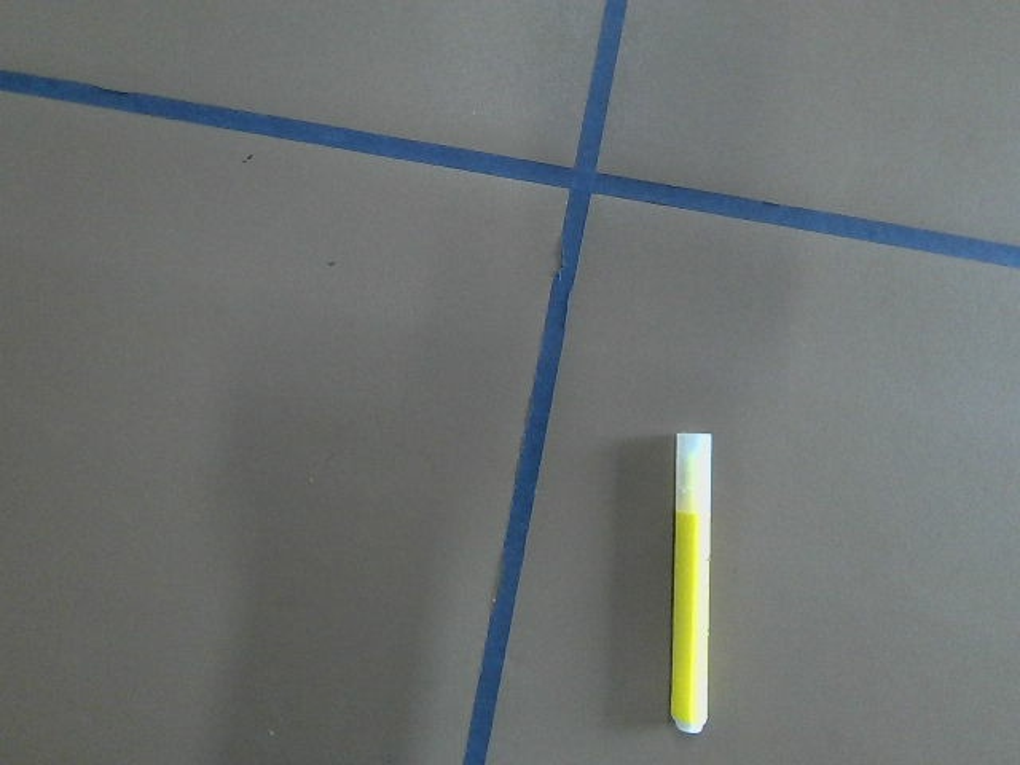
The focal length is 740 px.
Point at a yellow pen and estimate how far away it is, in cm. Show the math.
Location: (692, 533)
Edge pixels: (688, 732), (694, 434)
Apparent size = √((694 − 688)² + (732 − 434)²) = 298 px
Real size ≈ 13.3 cm
Depth = focal length × real size / apparent size = 740 × 13.3 / 298 = 33.0 cm
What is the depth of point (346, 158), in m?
0.36
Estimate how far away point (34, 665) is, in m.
0.34
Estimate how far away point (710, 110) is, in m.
0.35
